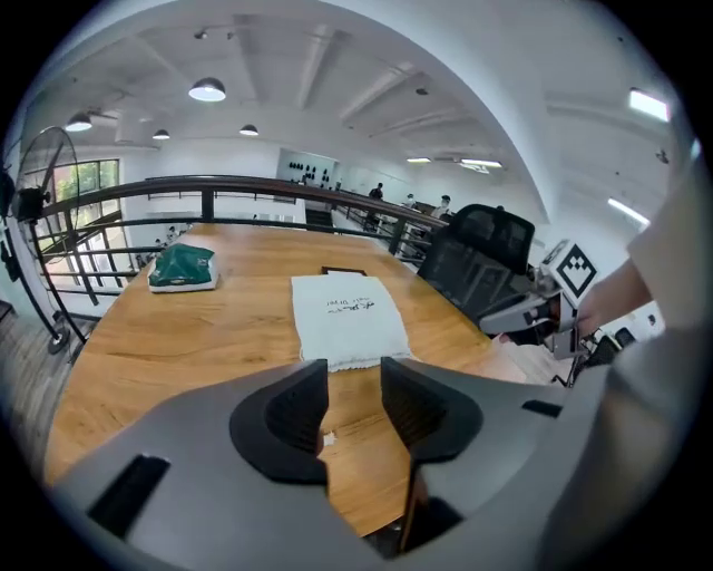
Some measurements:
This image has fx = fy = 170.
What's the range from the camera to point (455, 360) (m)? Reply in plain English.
The estimated depth of point (455, 360) from the camera is 0.332 metres.
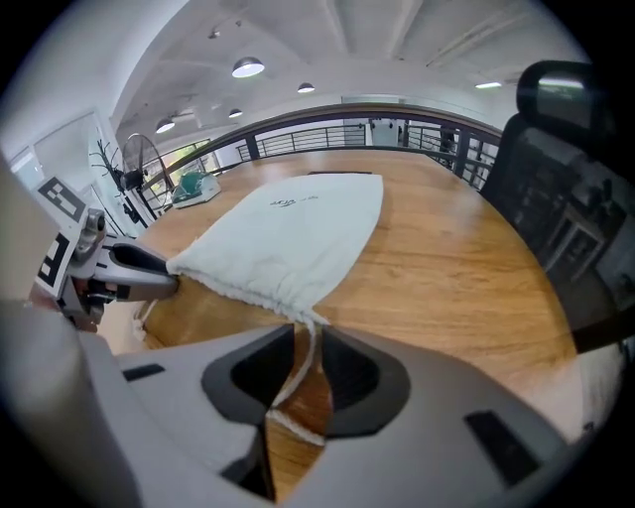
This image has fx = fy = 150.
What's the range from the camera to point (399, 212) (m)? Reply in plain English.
The estimated depth of point (399, 212) from the camera is 0.202 metres.
